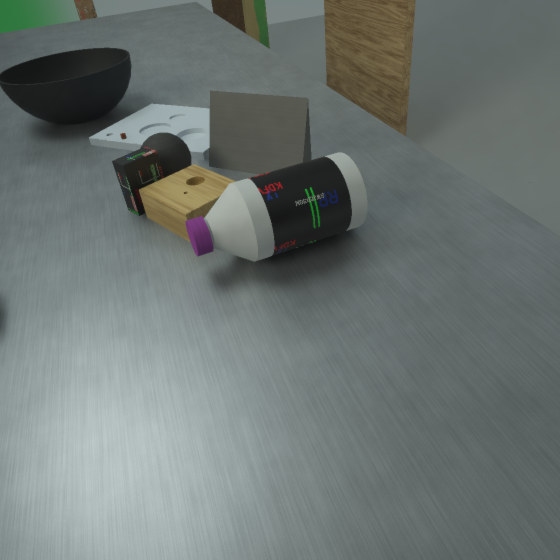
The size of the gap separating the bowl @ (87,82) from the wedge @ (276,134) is 9.1in.
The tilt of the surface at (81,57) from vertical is 9°.
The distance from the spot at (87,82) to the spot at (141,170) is 11.2in.
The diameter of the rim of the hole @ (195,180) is 0.7in.
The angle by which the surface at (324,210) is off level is 75°.
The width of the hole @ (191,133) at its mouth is 1.6in.
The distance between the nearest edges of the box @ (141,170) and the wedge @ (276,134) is 3.1in.
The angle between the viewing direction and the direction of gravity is 52°.
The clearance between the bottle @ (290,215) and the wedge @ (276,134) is 2.8in.
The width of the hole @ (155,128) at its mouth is 1.7in.
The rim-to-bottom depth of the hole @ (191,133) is 0.3in.
